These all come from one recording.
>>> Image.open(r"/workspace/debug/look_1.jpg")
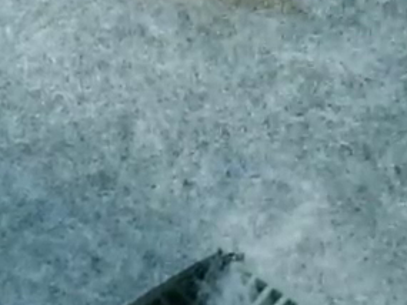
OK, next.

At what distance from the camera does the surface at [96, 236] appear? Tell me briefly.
Somewhere near 13.9 centimetres.
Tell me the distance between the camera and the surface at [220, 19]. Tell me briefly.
It's 14.8 centimetres away.
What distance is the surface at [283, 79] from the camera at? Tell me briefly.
Estimated at 14.5 centimetres.
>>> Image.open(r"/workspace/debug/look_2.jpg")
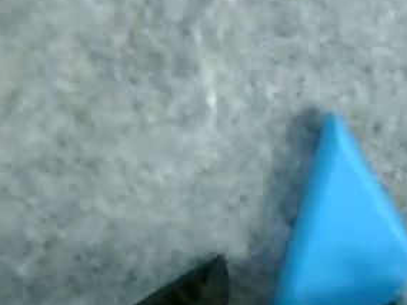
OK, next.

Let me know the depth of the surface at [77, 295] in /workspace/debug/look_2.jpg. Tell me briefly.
Approximately 12.4 centimetres.
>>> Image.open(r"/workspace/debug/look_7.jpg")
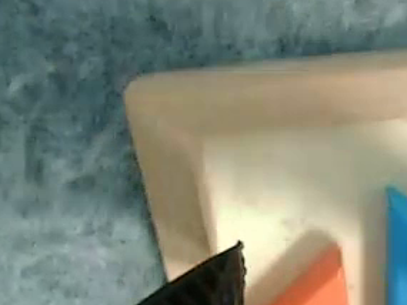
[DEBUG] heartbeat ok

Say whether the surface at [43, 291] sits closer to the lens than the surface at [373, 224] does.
no
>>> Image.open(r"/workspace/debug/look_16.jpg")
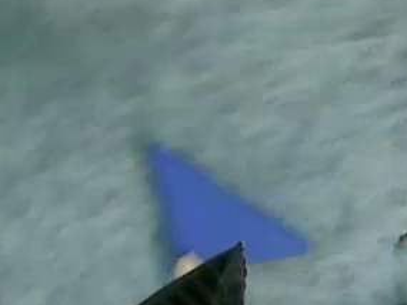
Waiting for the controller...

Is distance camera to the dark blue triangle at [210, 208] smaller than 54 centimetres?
yes
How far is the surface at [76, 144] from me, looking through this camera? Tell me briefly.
About 23.0 centimetres from the camera.
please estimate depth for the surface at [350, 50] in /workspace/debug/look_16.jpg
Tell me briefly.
20.8 centimetres or so.
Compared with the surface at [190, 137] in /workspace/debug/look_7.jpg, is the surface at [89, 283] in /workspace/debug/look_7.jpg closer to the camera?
no
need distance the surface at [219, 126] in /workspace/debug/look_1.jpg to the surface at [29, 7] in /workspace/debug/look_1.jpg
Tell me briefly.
Somewhere around 4.9 centimetres.
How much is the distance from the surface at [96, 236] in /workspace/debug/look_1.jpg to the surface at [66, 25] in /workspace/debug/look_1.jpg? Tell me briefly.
Estimated: 4.7 centimetres.
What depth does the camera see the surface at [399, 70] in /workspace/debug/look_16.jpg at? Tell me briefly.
About 20.7 centimetres.
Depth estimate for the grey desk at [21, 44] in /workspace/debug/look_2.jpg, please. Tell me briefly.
10.4 centimetres from the camera.
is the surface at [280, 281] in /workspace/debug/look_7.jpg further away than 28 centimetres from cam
no
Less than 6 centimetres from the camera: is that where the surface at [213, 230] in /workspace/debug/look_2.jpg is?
no
